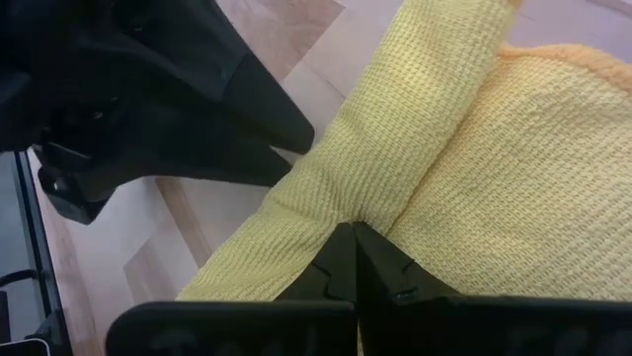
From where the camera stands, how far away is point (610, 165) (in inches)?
3.46

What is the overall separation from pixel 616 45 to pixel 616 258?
2.69 inches

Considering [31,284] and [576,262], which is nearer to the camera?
[576,262]

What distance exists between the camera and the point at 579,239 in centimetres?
8.8

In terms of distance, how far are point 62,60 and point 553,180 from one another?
142mm

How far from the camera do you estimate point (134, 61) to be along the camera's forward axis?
0.299 feet

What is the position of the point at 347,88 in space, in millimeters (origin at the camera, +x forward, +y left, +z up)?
(144, -13, 41)

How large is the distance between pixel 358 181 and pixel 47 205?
247mm

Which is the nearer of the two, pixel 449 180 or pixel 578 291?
pixel 578 291

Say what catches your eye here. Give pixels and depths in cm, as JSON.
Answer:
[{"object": "yellow towel", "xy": [443, 167], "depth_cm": 10.8}]

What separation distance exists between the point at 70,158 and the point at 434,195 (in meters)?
0.134

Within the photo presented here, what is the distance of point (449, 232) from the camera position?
104mm

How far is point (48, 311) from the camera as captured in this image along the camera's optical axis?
197mm

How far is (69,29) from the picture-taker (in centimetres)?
8.1

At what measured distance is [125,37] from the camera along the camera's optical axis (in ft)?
0.292

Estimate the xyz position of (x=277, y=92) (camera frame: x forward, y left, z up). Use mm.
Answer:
(120, 15, 32)

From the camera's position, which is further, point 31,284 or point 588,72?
point 31,284

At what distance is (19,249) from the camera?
0.232m
